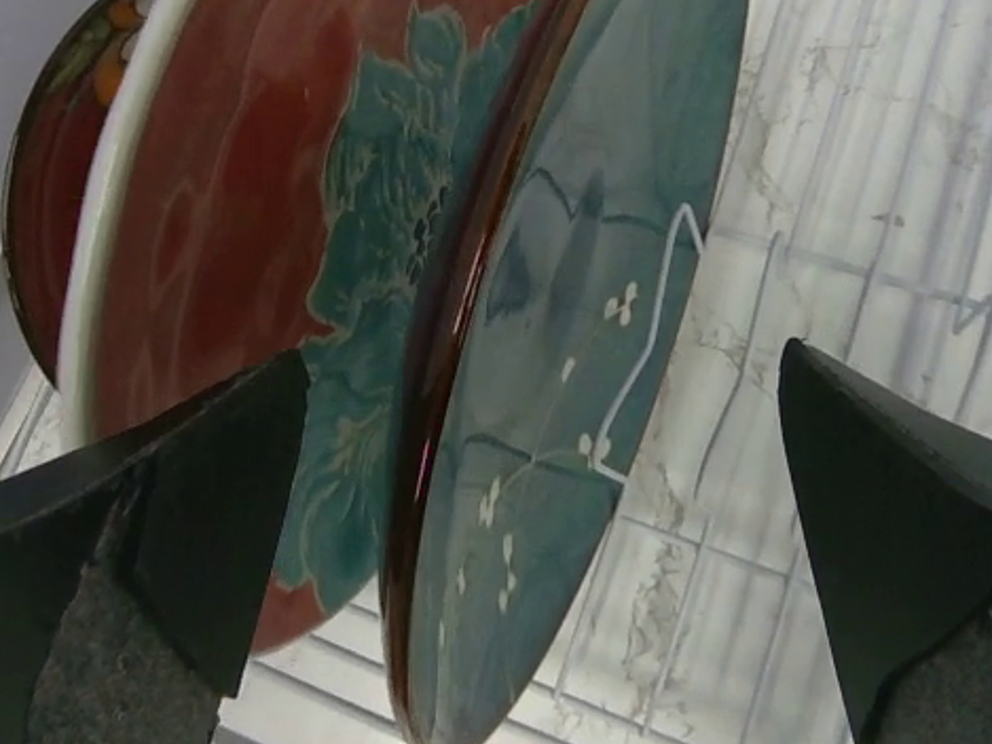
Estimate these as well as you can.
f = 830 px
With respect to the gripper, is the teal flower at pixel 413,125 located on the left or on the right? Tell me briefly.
Should be left.
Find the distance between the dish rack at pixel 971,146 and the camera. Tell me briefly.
Around 32.7 cm.
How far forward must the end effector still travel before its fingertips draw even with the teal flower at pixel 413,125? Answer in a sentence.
I'd say 10.2 cm.
